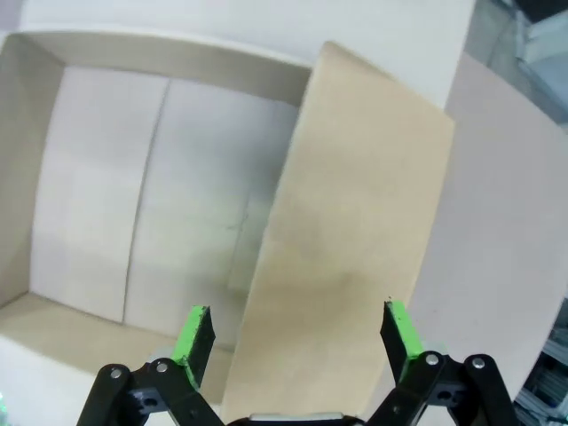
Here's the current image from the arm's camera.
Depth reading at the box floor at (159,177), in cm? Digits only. 27.7
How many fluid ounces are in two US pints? Two US pints equal 32 US fluid ounces.
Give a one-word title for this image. Unboxed
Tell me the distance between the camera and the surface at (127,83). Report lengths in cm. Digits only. 26.1
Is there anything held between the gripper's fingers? No, the fingers are open and nothing is gripped between them.
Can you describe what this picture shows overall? An open, empty cardboard box sits on a pale surface, with one tan flap folded outward. Two black gripper fingers with bright green tips reach in from the bottom edge. Some blurry, cluttered items are visible along the right side.
